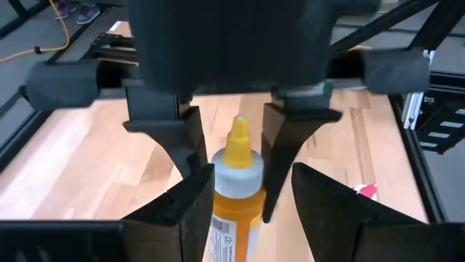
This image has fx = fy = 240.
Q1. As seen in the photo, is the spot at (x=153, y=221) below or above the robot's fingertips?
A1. below

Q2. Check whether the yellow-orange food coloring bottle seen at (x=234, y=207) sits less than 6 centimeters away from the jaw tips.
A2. yes

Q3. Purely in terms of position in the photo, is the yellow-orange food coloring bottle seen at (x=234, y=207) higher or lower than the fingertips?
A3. lower

